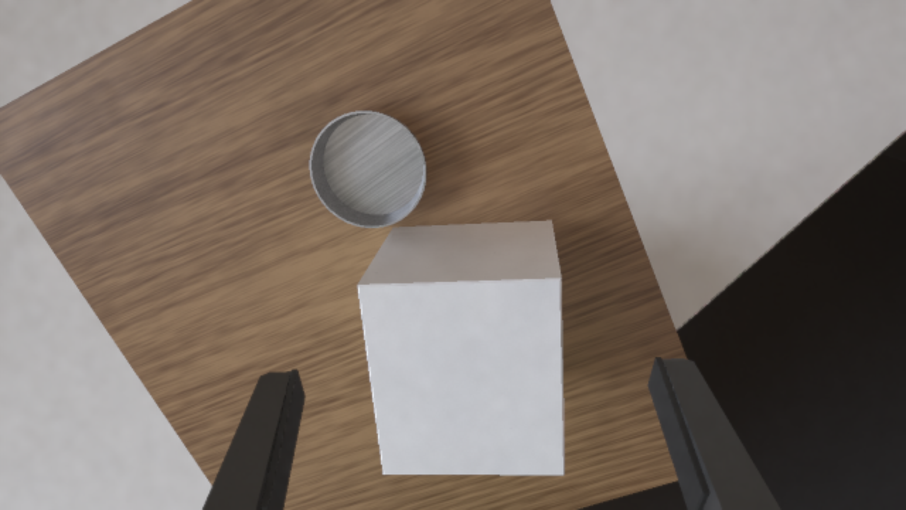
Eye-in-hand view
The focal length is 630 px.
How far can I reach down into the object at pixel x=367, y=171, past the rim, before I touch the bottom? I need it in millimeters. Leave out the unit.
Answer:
13
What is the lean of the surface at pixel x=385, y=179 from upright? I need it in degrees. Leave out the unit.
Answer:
90
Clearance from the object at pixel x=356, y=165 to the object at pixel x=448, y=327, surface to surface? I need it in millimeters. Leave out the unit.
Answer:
5
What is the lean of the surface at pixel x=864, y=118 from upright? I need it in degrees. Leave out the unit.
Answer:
90
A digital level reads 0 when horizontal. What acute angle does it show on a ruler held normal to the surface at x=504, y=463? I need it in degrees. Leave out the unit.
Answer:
90
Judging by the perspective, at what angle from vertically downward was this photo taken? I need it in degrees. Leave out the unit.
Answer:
21
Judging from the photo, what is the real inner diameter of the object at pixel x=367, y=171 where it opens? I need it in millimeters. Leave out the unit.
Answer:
54
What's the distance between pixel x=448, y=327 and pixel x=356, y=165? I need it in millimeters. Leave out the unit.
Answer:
104
